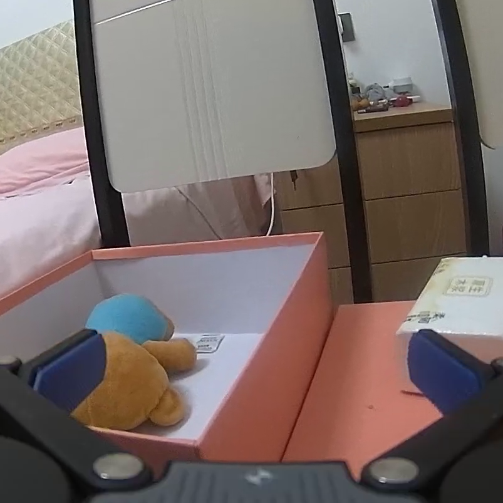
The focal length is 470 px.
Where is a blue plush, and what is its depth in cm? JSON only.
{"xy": [130, 316], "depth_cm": 47.2}
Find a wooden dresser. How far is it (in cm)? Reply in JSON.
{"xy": [409, 169], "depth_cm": 93.8}
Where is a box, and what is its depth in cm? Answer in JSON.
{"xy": [262, 294], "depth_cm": 52.5}
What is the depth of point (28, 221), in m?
0.567
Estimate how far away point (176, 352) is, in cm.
46.7
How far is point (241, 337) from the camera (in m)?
0.538
